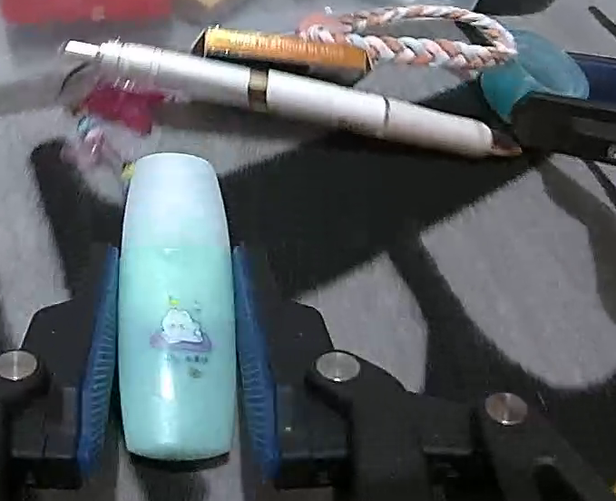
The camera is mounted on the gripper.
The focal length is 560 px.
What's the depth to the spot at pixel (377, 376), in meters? 0.085 m
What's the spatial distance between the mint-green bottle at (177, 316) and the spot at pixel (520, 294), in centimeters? 9.9 cm
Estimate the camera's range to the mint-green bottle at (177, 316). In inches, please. 4.1 in
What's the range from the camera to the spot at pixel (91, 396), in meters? 0.076 m
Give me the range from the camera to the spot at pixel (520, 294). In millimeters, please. 153 mm
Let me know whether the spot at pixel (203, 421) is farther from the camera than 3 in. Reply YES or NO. YES
